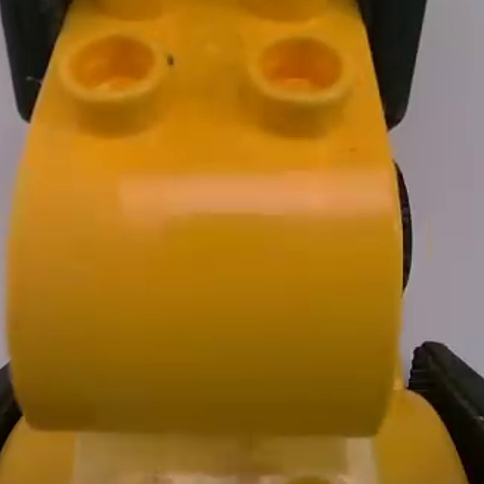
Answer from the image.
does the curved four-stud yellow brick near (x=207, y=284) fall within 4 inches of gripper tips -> Yes.
